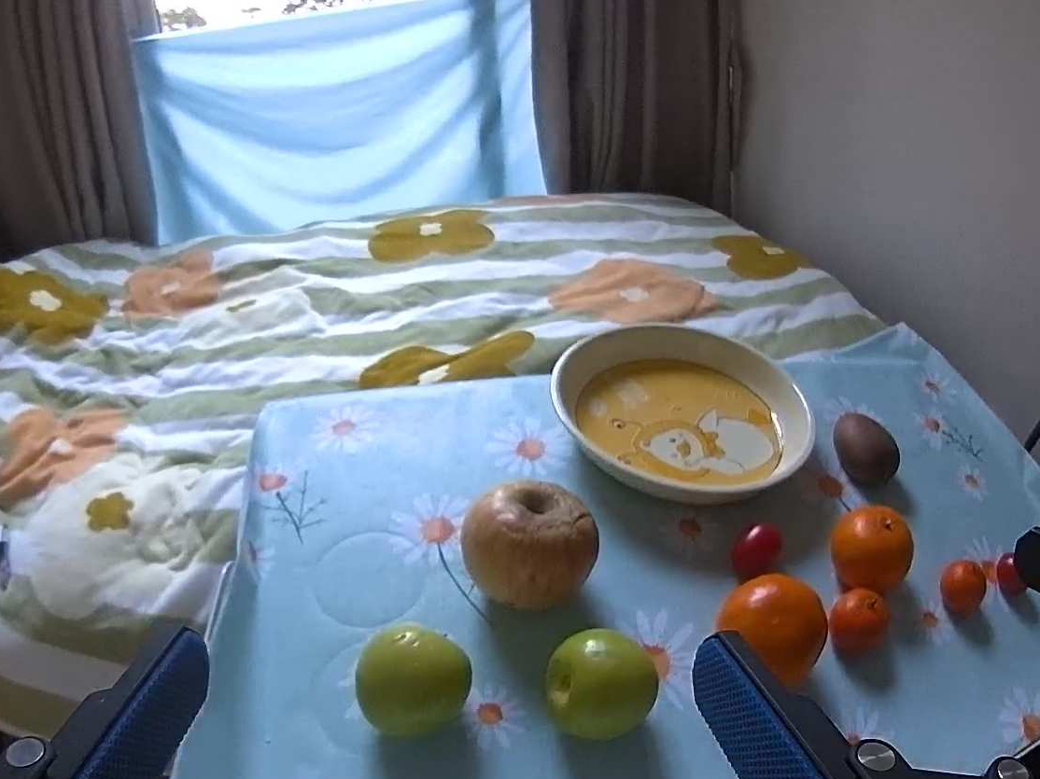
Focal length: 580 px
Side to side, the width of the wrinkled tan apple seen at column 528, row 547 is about 7.2 cm.
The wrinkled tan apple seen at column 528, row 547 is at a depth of 27.5 cm.
